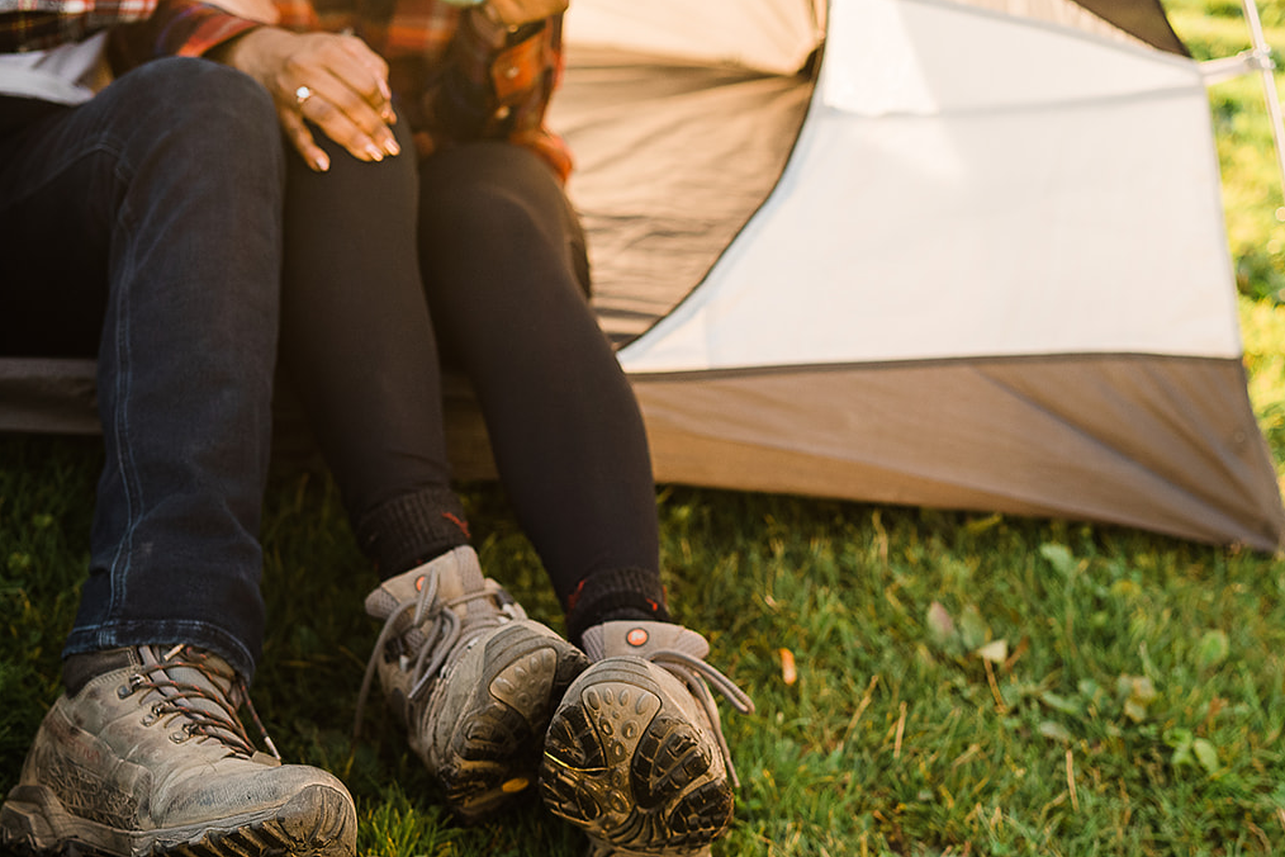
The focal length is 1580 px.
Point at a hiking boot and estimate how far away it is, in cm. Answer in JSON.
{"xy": [175, 787], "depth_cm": 109.6}
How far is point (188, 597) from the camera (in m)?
1.17
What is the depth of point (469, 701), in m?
1.22
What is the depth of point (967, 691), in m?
1.64
